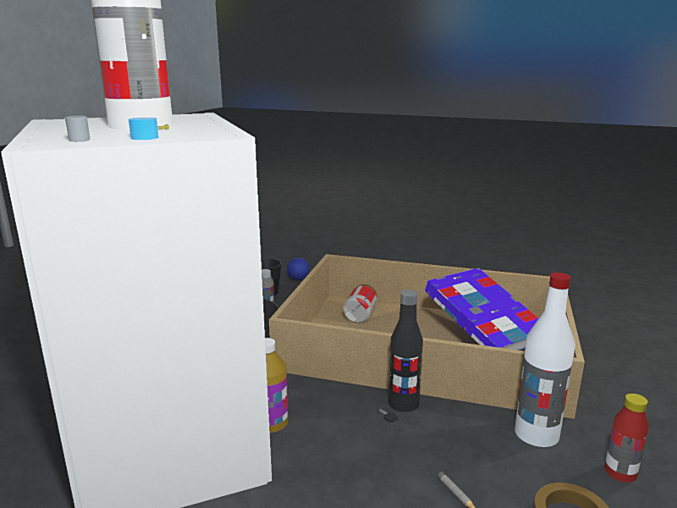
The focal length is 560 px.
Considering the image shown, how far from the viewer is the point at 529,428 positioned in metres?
0.96

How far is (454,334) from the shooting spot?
1.33m

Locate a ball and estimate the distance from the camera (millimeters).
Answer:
(298,268), 1603 millimeters

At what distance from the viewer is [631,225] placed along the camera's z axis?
215.0 centimetres

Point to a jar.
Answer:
(360, 303)

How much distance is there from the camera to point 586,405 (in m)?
1.07

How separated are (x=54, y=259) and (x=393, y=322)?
34.82 inches

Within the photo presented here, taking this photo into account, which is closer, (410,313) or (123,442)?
(123,442)

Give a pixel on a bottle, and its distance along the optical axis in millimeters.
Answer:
(405, 356), 1010 millimeters

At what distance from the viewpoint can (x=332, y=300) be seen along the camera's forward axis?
1.51 metres

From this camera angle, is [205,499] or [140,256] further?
[205,499]

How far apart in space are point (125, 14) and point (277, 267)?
87.1cm

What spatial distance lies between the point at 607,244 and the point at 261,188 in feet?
5.05

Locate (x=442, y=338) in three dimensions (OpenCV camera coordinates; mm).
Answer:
(243, 197, 1311)

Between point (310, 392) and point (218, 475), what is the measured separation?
0.995 ft

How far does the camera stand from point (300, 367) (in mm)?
1162

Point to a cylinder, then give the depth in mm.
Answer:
(77, 129), 662 mm

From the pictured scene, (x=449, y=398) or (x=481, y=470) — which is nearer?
(x=481, y=470)

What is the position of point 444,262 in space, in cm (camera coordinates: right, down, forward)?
(33.8, 2.6, 178.4)

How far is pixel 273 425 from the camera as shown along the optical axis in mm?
991

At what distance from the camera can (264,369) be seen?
0.81 metres
